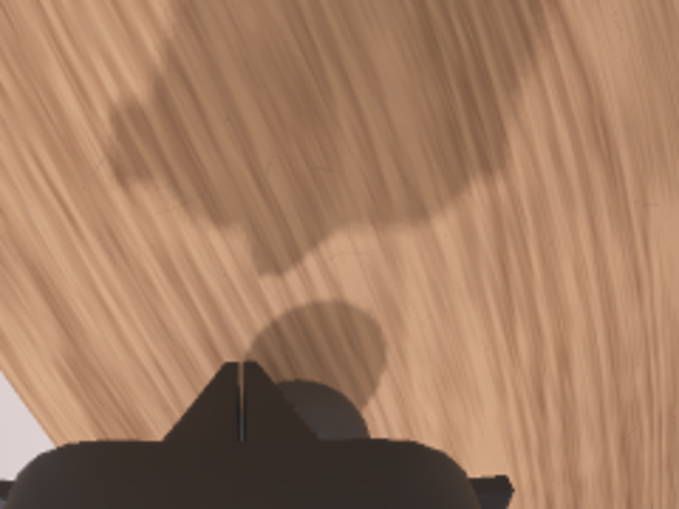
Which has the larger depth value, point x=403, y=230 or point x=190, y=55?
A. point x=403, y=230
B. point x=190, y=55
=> A.
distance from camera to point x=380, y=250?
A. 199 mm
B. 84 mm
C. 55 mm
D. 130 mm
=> A.
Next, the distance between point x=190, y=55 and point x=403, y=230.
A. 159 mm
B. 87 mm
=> B.
